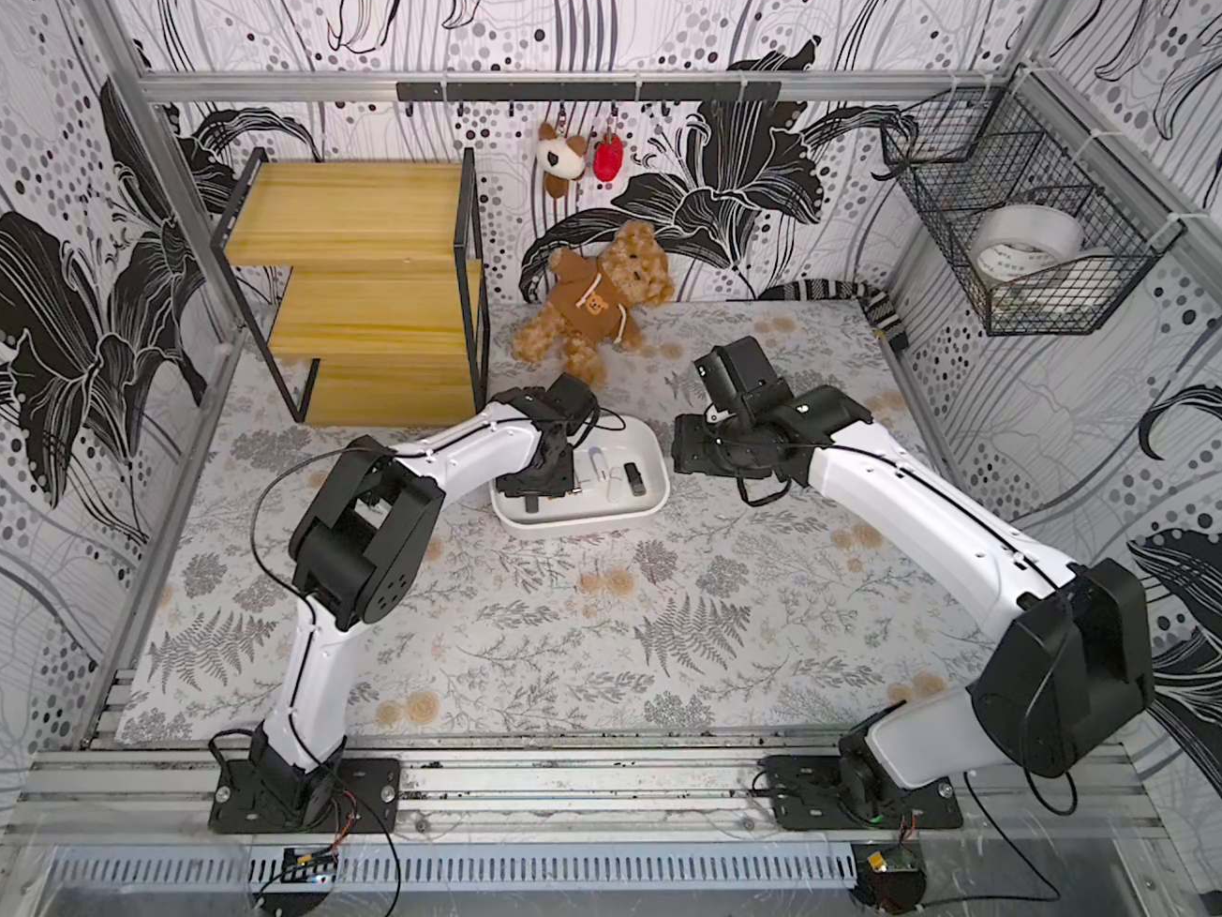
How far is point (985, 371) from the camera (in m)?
1.023
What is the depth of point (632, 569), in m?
0.925
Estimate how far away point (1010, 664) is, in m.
0.437
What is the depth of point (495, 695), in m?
0.827
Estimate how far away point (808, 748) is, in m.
0.796
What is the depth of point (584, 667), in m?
0.841
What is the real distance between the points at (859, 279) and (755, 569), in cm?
61.1
